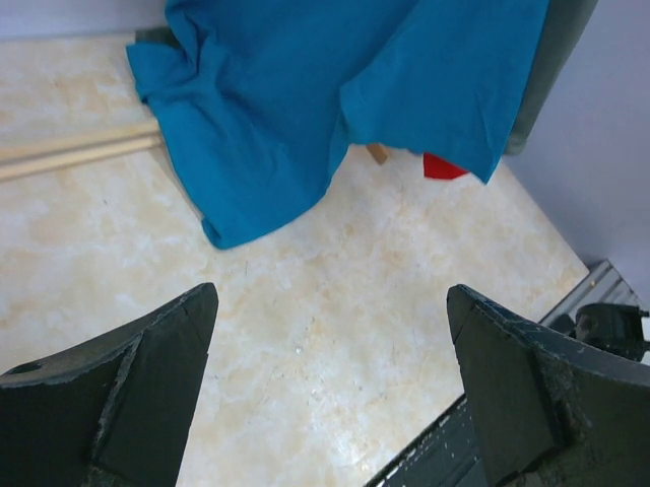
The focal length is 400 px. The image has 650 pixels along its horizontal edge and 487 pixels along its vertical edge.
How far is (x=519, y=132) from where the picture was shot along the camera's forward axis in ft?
1.200

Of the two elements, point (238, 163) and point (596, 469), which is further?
point (238, 163)

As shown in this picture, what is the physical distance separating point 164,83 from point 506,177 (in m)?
0.643

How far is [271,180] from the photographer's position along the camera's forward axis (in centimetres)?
55.5

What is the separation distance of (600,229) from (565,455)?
33.57 inches

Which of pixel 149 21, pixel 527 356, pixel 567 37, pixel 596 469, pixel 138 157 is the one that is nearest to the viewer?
pixel 596 469

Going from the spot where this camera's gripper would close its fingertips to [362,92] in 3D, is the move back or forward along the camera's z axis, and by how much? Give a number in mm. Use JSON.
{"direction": "forward", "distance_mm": 246}

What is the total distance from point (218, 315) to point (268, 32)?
355 millimetres

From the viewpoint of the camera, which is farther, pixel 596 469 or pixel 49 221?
pixel 49 221

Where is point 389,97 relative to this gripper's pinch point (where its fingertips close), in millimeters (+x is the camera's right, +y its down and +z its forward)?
(58, -166, 246)

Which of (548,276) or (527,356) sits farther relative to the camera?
(548,276)

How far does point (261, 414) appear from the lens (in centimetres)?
43.2

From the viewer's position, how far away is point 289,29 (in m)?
0.478

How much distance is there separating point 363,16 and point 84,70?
0.397m

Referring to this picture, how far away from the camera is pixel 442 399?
522mm

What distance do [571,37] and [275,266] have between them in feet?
1.265

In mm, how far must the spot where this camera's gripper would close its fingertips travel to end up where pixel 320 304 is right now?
373

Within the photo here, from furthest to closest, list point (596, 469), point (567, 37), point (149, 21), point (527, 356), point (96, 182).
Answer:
point (149, 21)
point (96, 182)
point (567, 37)
point (527, 356)
point (596, 469)

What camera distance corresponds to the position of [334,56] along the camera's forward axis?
1.477ft

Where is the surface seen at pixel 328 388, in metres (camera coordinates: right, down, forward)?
(-0.002, 0.172, 0.472)

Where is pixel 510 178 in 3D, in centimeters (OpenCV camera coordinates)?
(36.5, -13.4, 80.0)

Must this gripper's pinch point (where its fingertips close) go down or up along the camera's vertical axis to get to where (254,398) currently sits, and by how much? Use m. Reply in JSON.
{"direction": "down", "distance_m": 0.151}

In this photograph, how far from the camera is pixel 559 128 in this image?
0.760m

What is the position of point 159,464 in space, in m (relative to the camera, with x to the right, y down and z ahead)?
(-0.044, 0.057, 0.102)

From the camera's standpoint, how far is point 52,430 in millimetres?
64

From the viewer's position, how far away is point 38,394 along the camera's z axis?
0.198 ft

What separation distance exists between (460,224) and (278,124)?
0.354 m
